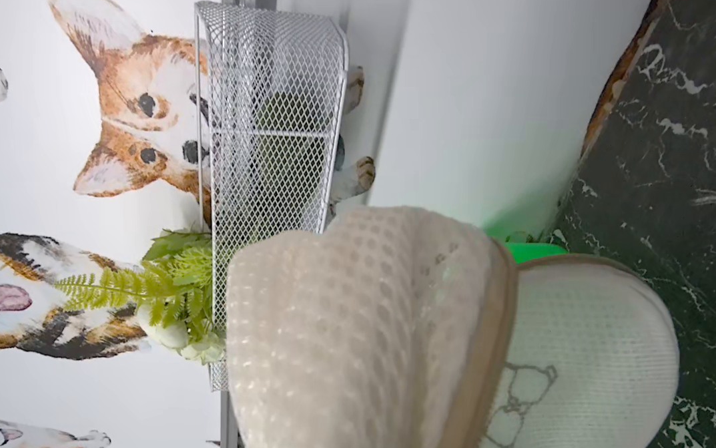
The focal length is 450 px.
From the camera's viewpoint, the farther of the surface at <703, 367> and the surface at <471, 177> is the surface at <471, 177>.
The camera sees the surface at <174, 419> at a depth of 74.9 cm.
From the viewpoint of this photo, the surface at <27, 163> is 48.3 cm away.
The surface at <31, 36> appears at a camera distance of 43.1 cm.
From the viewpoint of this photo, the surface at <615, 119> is 54.2 cm away.
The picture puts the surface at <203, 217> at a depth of 55.5 cm.
